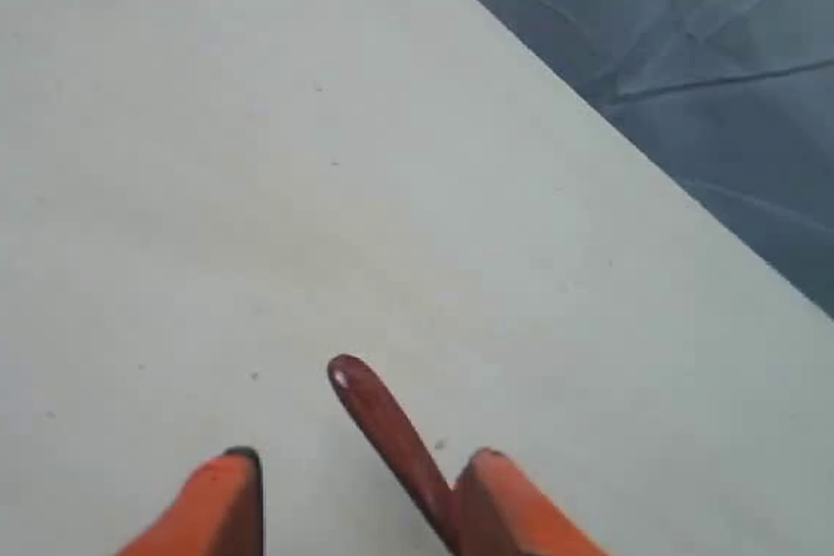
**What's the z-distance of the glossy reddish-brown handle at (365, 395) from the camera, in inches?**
About 8.7 inches

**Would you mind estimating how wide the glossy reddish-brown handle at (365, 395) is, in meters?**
About 0.014 meters

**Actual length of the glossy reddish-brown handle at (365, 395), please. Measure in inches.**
About 2.4 inches

